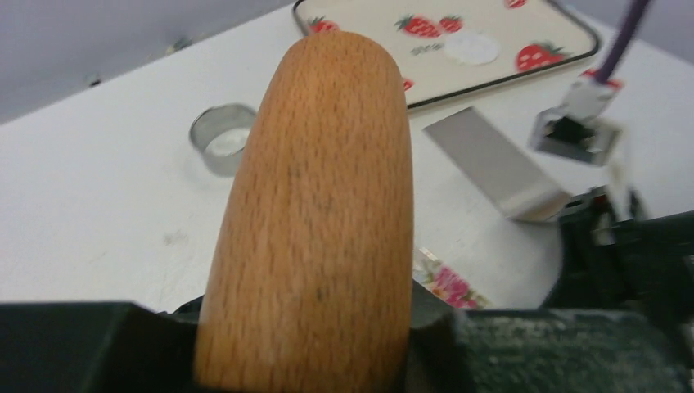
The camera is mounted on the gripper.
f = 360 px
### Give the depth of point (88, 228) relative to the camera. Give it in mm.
Relative to the camera, point (88, 228) sits at a depth of 326 mm.

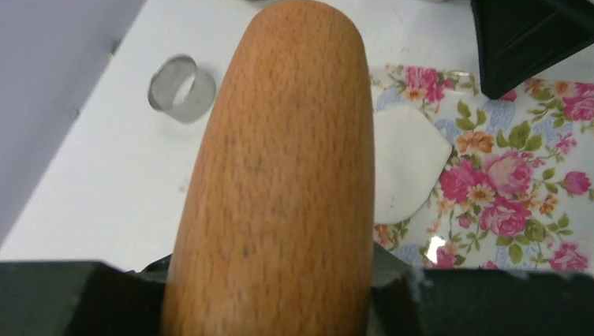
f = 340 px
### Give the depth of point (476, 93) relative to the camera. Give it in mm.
Relative to the camera, point (476, 93) sits at a depth of 256 mm.

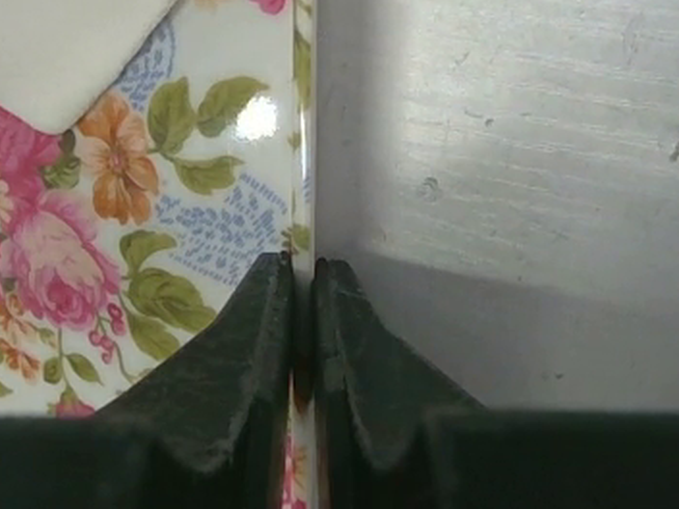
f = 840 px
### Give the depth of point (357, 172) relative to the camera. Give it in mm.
Relative to the camera, point (357, 172) sits at a depth of 143 mm.

